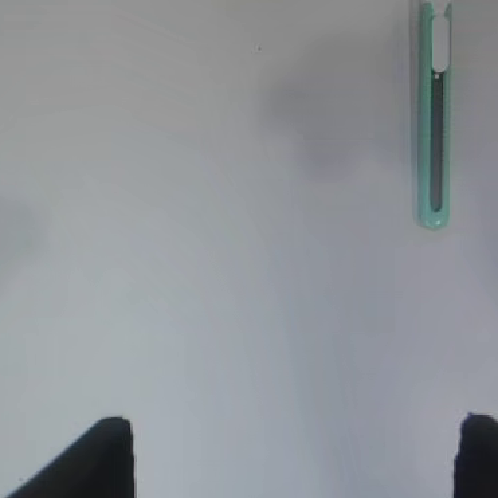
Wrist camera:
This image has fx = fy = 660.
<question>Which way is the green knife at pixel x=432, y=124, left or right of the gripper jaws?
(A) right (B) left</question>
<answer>A</answer>
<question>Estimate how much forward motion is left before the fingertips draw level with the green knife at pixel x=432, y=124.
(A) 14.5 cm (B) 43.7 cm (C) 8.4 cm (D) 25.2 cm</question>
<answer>D</answer>
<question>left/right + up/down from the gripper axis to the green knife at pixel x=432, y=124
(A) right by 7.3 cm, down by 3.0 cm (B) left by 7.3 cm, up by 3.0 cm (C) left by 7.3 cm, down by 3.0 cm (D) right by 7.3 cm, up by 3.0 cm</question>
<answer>D</answer>
